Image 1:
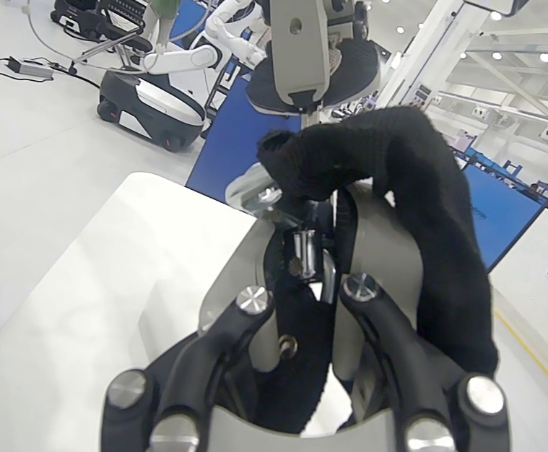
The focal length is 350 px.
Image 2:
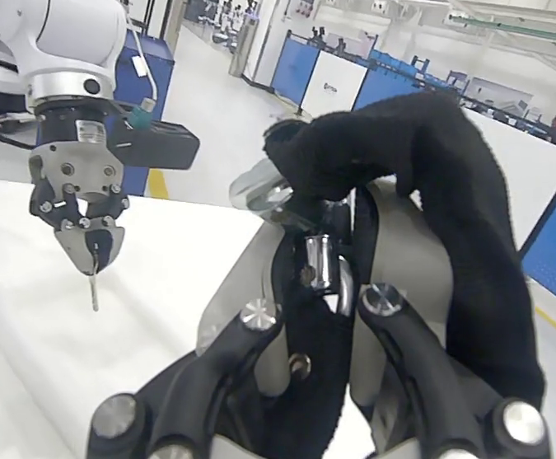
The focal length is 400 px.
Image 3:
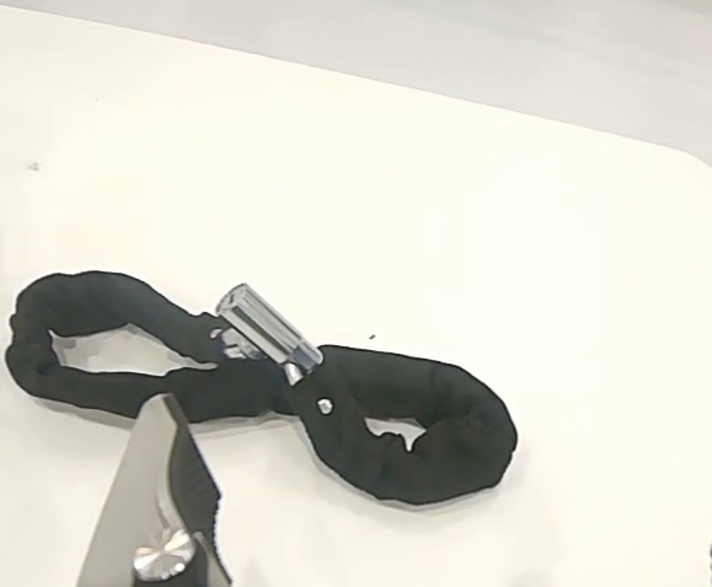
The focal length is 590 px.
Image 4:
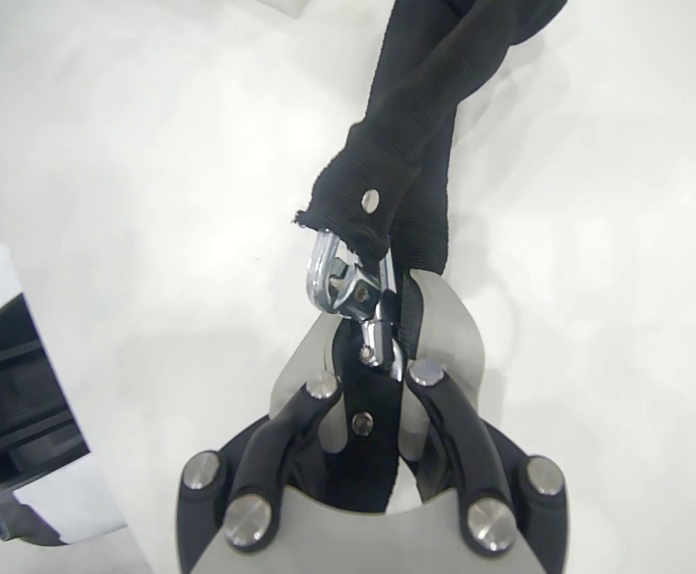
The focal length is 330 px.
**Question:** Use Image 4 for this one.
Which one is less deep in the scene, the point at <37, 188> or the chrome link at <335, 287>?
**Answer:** the chrome link at <335, 287>

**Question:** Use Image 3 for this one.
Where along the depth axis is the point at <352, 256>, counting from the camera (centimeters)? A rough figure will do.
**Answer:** 37 centimetres

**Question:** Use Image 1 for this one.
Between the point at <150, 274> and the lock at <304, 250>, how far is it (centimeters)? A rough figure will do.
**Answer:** 39 centimetres

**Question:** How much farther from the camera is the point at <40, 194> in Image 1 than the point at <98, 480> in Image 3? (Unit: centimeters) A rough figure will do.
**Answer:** 130 centimetres

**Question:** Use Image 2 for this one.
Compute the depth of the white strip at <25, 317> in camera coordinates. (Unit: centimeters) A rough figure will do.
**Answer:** 46 centimetres

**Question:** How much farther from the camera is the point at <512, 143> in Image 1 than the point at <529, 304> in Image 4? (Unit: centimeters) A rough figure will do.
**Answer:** 551 centimetres

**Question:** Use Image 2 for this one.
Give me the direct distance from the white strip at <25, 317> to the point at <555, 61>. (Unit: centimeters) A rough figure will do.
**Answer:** 601 centimetres

